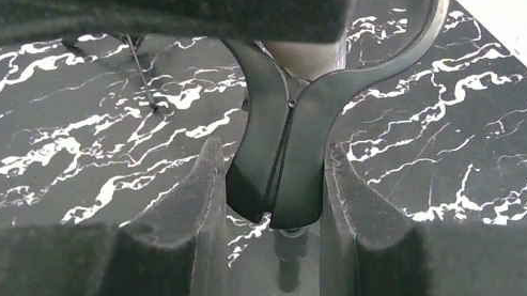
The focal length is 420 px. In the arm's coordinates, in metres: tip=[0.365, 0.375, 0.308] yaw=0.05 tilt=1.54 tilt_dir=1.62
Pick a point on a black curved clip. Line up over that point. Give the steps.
Black curved clip: at (276, 168)
Spot straight below the gripper: (280, 150)
Error right in the image ≈ 0.000 m
Error up in the image ≈ -0.020 m
Image right, in the arm's axes = (cos(yaw), sin(yaw)) = (cos(0.05), sin(0.05)) = (0.999, 0.050)
Image up, in the arm's axes = (-sin(yaw), cos(yaw)) = (-0.050, 0.999)
Move = error right * image right + error up * image up = 0.000 * (0.999, 0.050) + (-0.020) * (-0.050, 0.999) = (0.001, -0.020) m
New position = tip + move = (0.365, 0.375) + (0.001, -0.020) = (0.366, 0.355) m
Distance to move = sqrt(0.001^2 + (-0.020)^2) = 0.02002 m
Lined up to begin with (within 0.02 m)? 0.02002 >= 0.02, so no
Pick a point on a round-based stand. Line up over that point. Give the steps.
Round-based stand: at (276, 275)
Spot straight below the gripper: (280, 150)
Error right in the image ≈ -0.009 m
Error up in the image ≈ 0.037 m (as if seen from straight overhead; perspective puts the point's pixel below the landing spot)
Image right, in the arm's axes = (cos(yaw), sin(yaw)) = (cos(0.05), sin(0.05)) = (0.999, 0.050)
Image up, in the arm's axes = (-sin(yaw), cos(yaw)) = (-0.050, 0.999)
Move = error right * image right + error up * image up = -0.009 * (0.999, 0.050) + 0.037 * (-0.050, 0.999) = (-0.011, 0.037) m
New position = tip + move = (0.365, 0.375) + (-0.011, 0.037) = (0.354, 0.412) m
Distance to move = sqrt((-0.011)^2 + 0.037^2) = 0.039 m
Lined up to begin with (within 0.02 m)? 0.039 >= 0.02, so no
